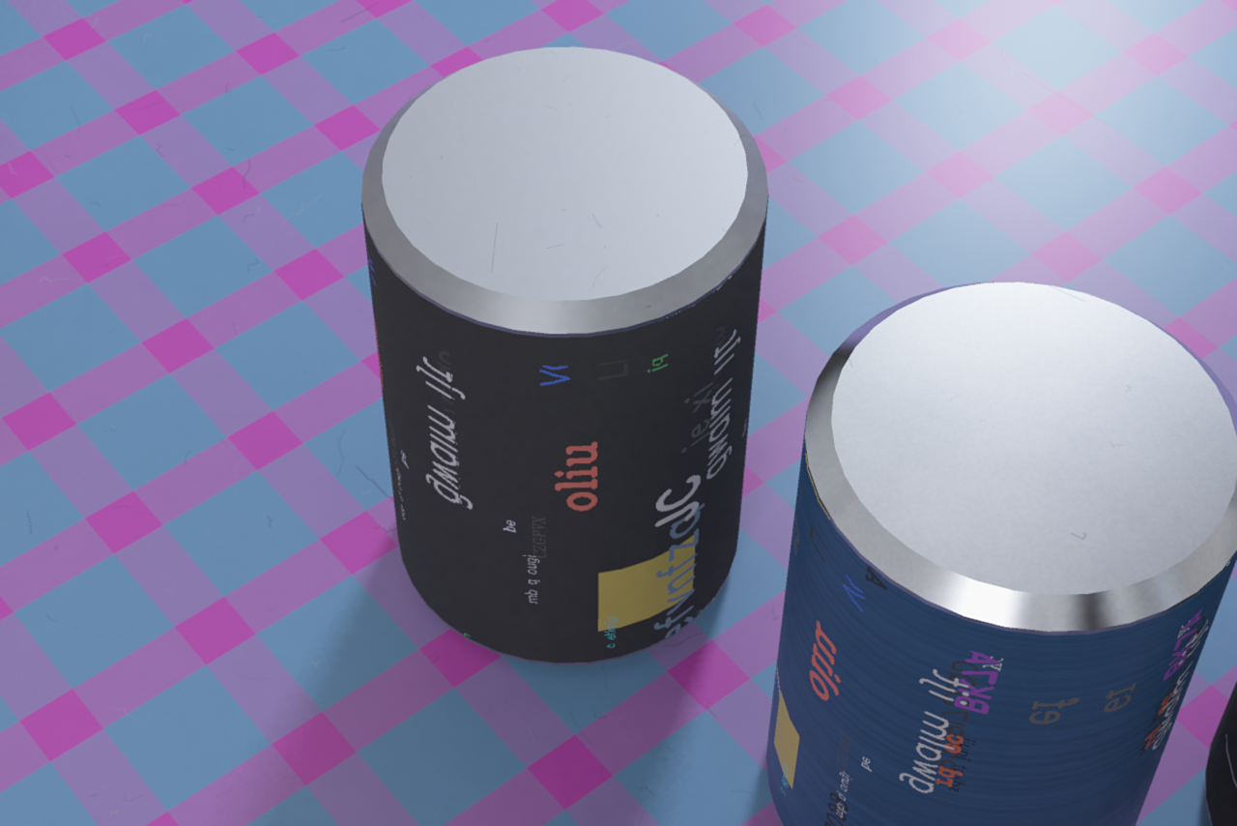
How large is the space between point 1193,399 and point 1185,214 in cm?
19.6

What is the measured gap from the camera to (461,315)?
379 millimetres

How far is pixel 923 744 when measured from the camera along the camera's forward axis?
36.9 centimetres

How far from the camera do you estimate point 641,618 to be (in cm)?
44.7

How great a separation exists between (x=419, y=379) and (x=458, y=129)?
0.05 metres

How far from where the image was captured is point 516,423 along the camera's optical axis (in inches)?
15.56

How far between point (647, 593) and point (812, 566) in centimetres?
7.9

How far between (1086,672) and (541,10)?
0.30 meters

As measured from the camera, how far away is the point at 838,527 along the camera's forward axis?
1.147 feet

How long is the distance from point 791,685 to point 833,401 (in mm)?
63

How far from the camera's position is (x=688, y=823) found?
43.5 cm

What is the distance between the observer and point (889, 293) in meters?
0.53

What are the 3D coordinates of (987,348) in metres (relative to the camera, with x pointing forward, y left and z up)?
(0.369, -0.062, 0.011)

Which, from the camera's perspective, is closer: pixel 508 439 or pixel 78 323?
pixel 508 439

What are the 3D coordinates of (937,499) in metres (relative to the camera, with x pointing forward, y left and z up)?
(0.348, -0.051, -0.014)

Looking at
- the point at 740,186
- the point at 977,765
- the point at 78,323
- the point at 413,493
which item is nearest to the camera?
the point at 977,765

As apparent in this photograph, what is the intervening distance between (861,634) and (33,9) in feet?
1.11

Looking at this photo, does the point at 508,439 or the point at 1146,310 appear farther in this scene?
the point at 1146,310

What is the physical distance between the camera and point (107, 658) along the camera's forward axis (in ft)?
1.50

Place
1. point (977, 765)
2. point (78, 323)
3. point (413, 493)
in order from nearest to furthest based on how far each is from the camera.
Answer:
point (977, 765) < point (413, 493) < point (78, 323)

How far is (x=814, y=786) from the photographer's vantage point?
40.5cm

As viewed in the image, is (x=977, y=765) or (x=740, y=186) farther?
(x=740, y=186)

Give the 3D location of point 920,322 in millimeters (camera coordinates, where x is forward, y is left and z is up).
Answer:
(373, -51, 15)
